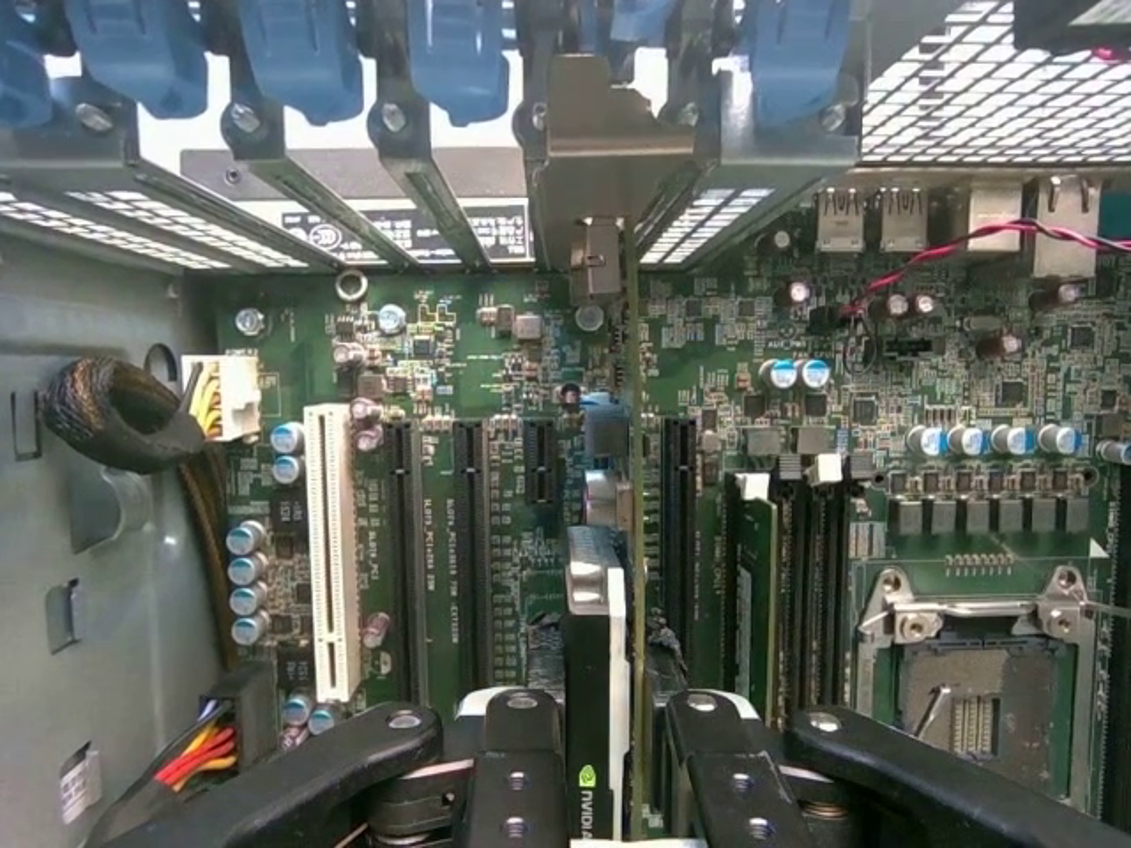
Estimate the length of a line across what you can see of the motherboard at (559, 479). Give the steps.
True size ≈ 27.4 cm
Edge pixels: (229, 452), (1117, 526)
Apparent size = √((1117 − 229)² + (526 − 452)²) = 891 px
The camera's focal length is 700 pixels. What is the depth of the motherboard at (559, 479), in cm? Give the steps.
Distance from the camera = focal length × true size / apparent size = 700 × 27.4 / 891 = 21.5 cm
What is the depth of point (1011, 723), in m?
0.22
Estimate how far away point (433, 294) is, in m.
0.20
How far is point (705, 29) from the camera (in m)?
0.09
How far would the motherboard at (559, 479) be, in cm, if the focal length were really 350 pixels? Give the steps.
Distance from the camera = focal length × true size / apparent size = 350 × 27.4 / 891 = 10.8 cm
